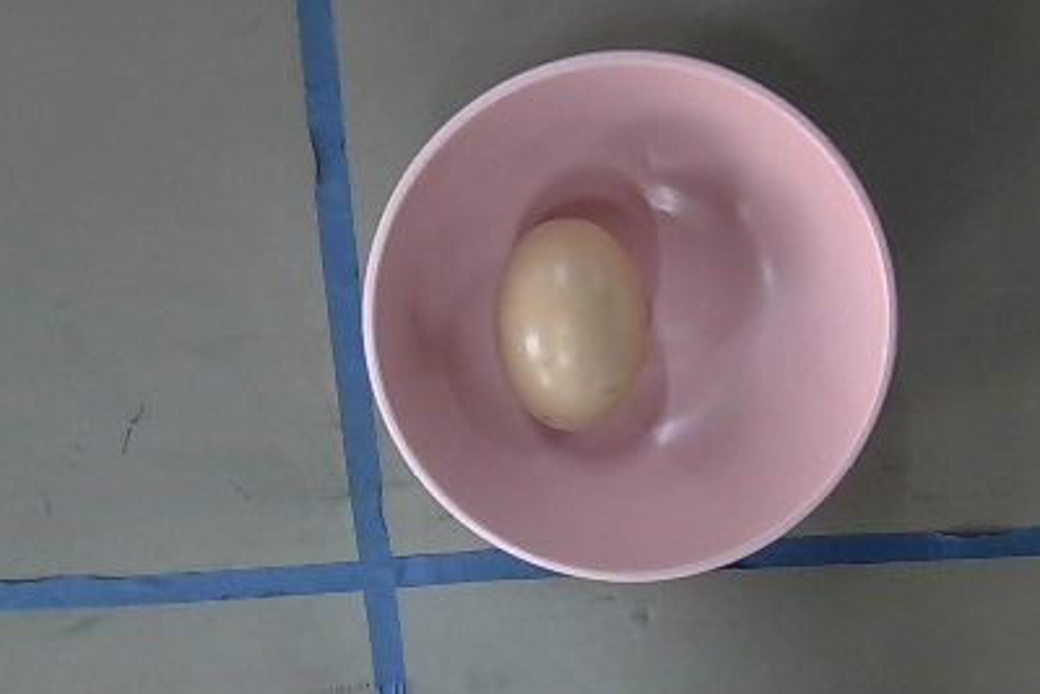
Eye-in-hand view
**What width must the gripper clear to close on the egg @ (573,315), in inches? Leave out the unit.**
1.7

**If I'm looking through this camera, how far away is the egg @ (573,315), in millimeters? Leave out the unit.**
328

